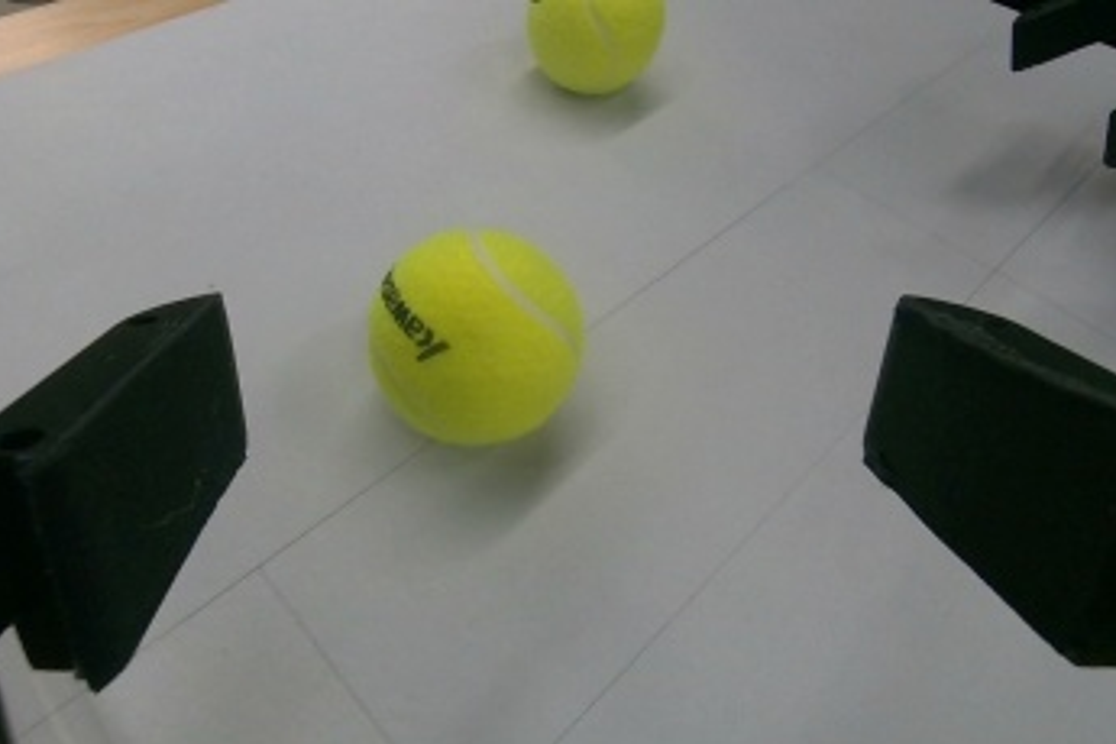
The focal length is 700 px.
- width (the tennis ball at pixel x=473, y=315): 61 mm
